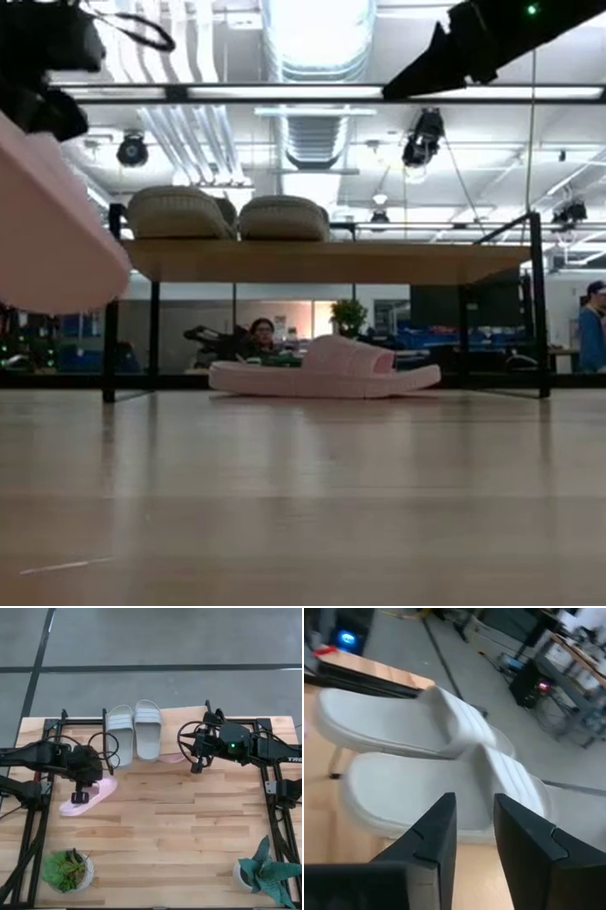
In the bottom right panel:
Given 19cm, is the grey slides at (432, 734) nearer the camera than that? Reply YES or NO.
NO
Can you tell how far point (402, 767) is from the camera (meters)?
0.261m or so.
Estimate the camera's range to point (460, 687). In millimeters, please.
3094mm.
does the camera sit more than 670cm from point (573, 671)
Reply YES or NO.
NO
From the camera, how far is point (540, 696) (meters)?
3.462m from the camera.
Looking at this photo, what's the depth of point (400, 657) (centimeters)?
Roughly 291.2cm from the viewpoint.
